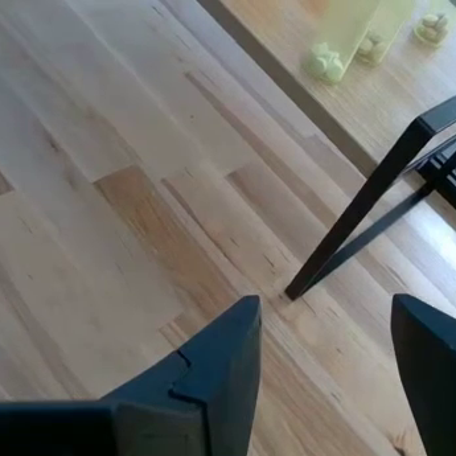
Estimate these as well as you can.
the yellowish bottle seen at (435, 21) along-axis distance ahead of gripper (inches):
8.2
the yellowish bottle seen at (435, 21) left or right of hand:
right
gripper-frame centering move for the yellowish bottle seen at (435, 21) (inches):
right by 3.2 / up by 3.6
